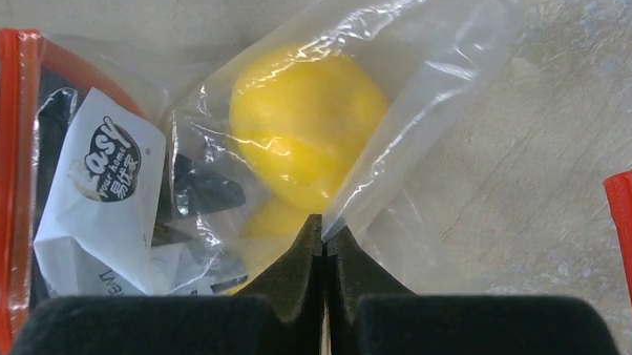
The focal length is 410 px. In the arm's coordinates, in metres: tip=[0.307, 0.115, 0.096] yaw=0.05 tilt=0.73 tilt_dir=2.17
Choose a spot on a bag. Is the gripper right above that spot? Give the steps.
Bag: at (317, 120)
Where the gripper would land: (393, 165)
Gap right in the picture ≈ -0.019 m
Gap up in the picture ≈ 0.032 m
Picture right, in the arm's axes = (cos(yaw), sin(yaw)) = (cos(0.05), sin(0.05)) = (0.999, 0.050)
Picture up, in the arm's axes = (-sin(yaw), cos(yaw)) = (-0.050, 0.999)
Move = gap right * picture right + gap up * picture up = -0.019 * (0.999, 0.050) + 0.032 * (-0.050, 0.999) = (-0.021, 0.031) m
New position = tip + move = (0.307, 0.115) + (-0.021, 0.031) = (0.286, 0.146) m
Length of the move = sqrt((-0.021)^2 + 0.031^2) = 0.037 m
Lined up (within 0.02 m)? 0.037 >= 0.02, so no
